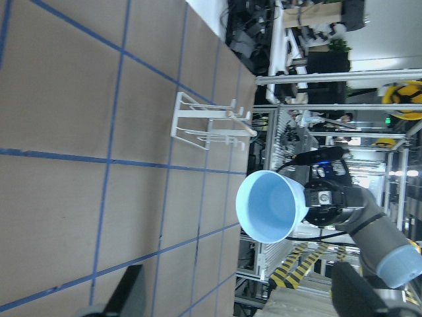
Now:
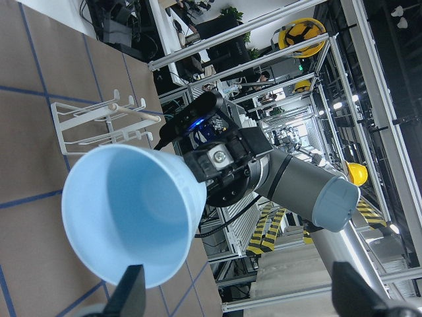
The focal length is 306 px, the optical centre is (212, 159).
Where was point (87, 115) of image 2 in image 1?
[203, 112]
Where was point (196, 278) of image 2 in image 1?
[221, 283]
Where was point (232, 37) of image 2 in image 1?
[342, 80]
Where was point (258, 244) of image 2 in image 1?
[282, 276]
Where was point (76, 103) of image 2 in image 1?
[194, 96]
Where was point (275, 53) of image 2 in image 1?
[376, 105]
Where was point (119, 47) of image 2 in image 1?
[240, 56]
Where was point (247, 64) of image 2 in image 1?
[343, 106]
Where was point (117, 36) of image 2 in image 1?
[241, 46]
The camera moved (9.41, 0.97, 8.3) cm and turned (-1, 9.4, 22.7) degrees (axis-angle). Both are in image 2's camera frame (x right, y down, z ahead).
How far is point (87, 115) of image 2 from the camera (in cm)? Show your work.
In image 1: (203, 112)
Lens distortion: small
With the camera's turn undone = (203, 112) rotated by (1, -9.4, -22.7) degrees = (134, 123)
Disparity in x = 134 - 87 = 47 px
Pixels from centre = 134 - 212 = -78 px
Depth = (focal length × move right - pixels from centre × move ahead) / disparity = (306 × 9.41 - (-78) × 8.3) / 47 = (2879.46 - (-647.4)) / 47 = 3526.86 / 47 = 75.0 cm
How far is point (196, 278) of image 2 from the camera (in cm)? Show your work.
In image 1: (221, 283)
Lens distortion: small
With the camera's turn undone = (221, 283) rotated by (1, -9.4, -22.7) degrees = (218, 273)
Disparity in x = 218 - 196 = 22 px
Pixels from centre = 218 - 212 = 6 px
Depth = (focal length × move right - pixels from centre × move ahead) / disparity = (306 × 9.41 - 6 × 8.3) / 22 = (2879.46 - 49.8) / 22 = 2829.66 / 22 = 128.6 cm
